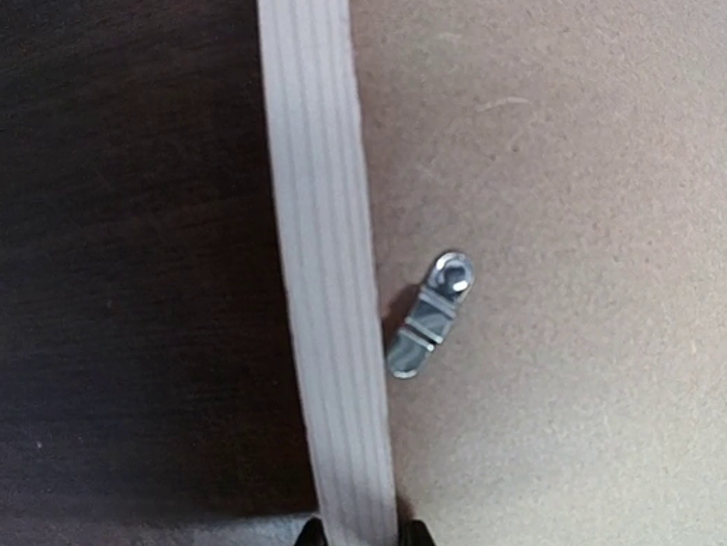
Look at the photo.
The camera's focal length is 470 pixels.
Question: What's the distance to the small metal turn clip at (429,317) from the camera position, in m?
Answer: 0.088

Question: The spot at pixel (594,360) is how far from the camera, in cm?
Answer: 9.2

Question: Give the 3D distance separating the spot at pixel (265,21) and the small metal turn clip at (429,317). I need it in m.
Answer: 0.061

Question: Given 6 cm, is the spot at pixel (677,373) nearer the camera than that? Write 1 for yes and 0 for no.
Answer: 0

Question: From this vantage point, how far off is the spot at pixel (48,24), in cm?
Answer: 7.6

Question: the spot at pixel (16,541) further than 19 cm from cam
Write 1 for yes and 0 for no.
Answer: 0

